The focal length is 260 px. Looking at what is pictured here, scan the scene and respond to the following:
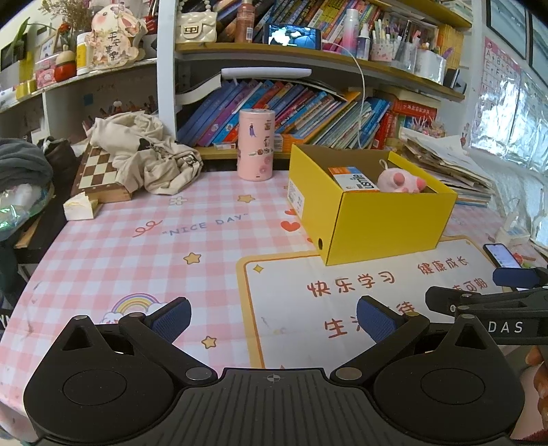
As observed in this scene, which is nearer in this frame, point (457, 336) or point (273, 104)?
point (457, 336)

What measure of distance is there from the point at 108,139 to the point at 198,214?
0.866 feet

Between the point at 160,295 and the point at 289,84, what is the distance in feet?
2.025

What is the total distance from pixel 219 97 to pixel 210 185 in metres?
0.260

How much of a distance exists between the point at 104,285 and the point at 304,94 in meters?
0.664

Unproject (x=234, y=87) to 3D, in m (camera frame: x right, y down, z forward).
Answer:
(-0.108, -0.399, 0.598)

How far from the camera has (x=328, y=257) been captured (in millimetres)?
358

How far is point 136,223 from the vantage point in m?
0.423

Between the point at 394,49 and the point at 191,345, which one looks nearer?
the point at 191,345

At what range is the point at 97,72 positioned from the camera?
0.446 meters

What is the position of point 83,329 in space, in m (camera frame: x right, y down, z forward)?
(-0.071, 0.034, 0.071)

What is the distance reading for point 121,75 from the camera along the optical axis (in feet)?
2.113

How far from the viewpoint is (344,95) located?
69.3 centimetres

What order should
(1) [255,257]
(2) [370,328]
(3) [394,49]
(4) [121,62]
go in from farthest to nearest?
(3) [394,49] > (4) [121,62] > (1) [255,257] > (2) [370,328]

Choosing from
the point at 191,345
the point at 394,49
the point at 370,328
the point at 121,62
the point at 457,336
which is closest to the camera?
the point at 457,336

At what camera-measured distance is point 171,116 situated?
0.526 meters

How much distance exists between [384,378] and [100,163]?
625 mm

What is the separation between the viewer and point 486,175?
55.6cm

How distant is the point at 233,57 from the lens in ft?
1.883

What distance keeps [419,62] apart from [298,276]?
0.720 meters

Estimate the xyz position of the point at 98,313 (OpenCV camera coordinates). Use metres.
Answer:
(-0.224, 0.096, 0.258)

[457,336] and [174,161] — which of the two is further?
[174,161]

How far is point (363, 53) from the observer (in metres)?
0.529
